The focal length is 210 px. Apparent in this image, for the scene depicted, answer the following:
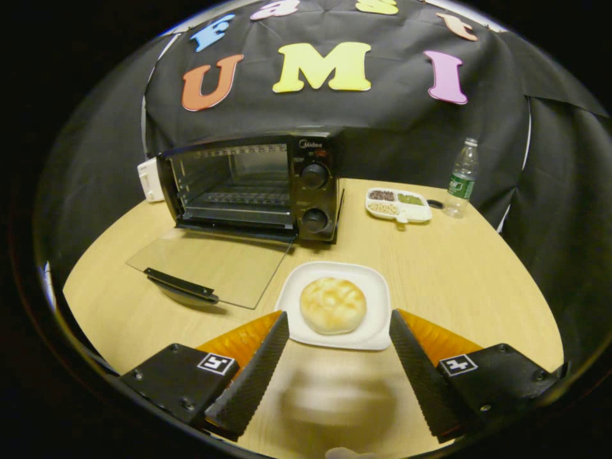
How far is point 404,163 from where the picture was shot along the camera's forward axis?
2.085 feet

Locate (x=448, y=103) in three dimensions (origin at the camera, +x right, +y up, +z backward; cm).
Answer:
(48.6, 53.7, -46.1)

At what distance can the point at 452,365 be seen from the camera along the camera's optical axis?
52 mm

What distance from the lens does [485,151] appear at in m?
0.507

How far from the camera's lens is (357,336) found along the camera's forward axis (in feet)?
0.683

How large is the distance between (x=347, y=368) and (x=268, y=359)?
13.5 centimetres

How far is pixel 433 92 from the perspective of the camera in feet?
1.488

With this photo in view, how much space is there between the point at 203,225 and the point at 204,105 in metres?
0.641

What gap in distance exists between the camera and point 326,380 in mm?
163

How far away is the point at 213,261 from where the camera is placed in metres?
0.351

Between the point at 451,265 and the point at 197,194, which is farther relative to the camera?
the point at 197,194

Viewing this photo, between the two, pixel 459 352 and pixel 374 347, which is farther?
pixel 374 347

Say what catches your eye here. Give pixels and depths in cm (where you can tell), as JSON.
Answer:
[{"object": "bun", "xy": [332, 305], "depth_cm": 20.5}, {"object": "oven", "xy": [251, 185]}]

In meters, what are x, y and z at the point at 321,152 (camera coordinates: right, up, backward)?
(0.018, 0.118, -0.256)

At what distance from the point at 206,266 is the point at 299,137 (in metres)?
0.290

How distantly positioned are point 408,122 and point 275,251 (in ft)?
2.116

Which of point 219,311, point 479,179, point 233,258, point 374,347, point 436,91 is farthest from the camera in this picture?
point 479,179

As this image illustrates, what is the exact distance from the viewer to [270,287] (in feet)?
0.962
